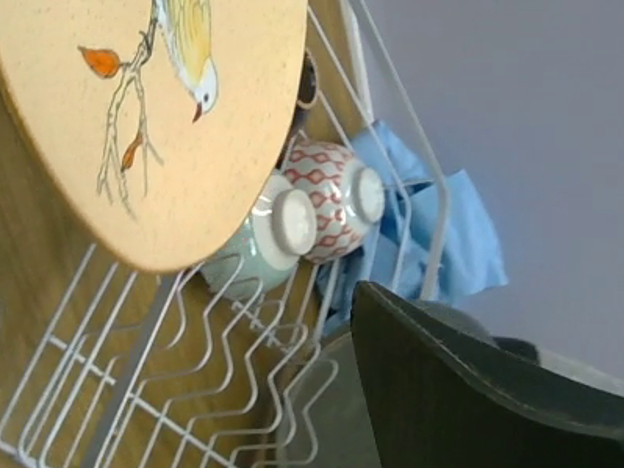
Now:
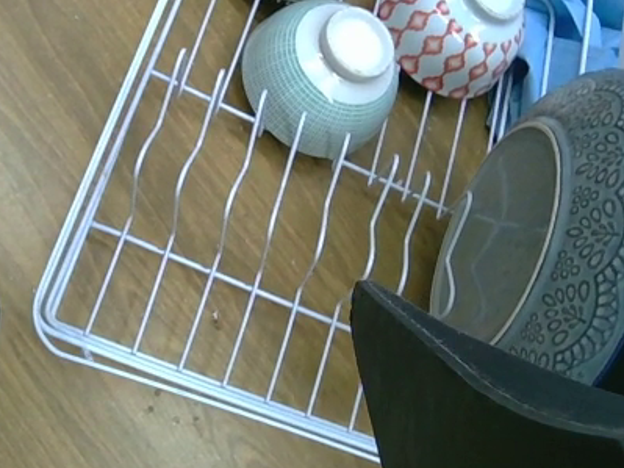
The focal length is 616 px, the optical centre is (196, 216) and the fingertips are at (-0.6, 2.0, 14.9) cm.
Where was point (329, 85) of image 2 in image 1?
[268, 249]
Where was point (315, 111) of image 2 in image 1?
[249, 267]
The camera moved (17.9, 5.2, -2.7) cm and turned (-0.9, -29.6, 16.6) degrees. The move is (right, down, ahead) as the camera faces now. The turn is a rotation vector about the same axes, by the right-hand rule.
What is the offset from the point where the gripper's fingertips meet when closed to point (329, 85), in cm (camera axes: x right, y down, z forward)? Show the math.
Match in image 1: (268, 249)
Lens distortion: small
Without the rotation = (268, 249) rotated by (0.9, 29.6, -16.6) degrees = (650, 165)
Parallax in x = 650 - 329 = 321 px
Pixels from centre = 650 - 196 = 454 px
Depth = (focal length * move right - pixels from centre * move ahead) / parallax = (616 * 17.9 - 454 * (-2.7)) / 321 = (11026.4 - (-1225.8)) / 321 = 12252.2 / 321 = 38.2 cm
Right of the camera = (x - centre x) * depth / focal length = (329 - 196) * 38.2 / 616 = 8.2 cm
Down from the camera = (y - centre y) * depth / focal length = (85 - 216) * 38.2 / 616 = -8.1 cm
From the fingertips = (right, down, depth) - fingertips = (8.2, -8.1, 38.2) - (-0.6, 2.0, 14.9) = (8.8, -10.1, 23.3) cm
Would the fingertips close on that exact spot? no
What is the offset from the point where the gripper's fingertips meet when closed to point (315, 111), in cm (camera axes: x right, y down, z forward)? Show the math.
Match in image 1: (249, 267)
Lens distortion: small
Without the rotation = (249, 267) rotated by (0.9, 29.6, -16.6) degrees = (629, 193)
Parallax in x = 629 - 315 = 314 px
Pixels from centre = 629 - 196 = 433 px
Depth = (focal length * move right - pixels from centre * move ahead) / parallax = (616 * 17.9 - 433 * (-2.7)) / 314 = (11026.4 - (-1169.1)) / 314 = 12195.5 / 314 = 38.8 cm
Right of the camera = (x - centre x) * depth / focal length = (315 - 196) * 38.8 / 616 = 7.5 cm
Down from the camera = (y - centre y) * depth / focal length = (111 - 216) * 38.8 / 616 = -6.6 cm
From the fingertips = (right, down, depth) - fingertips = (7.5, -6.6, 38.8) - (-0.6, 2.0, 14.9) = (8.1, -8.6, 23.9) cm
Would the fingertips close on that exact spot? no
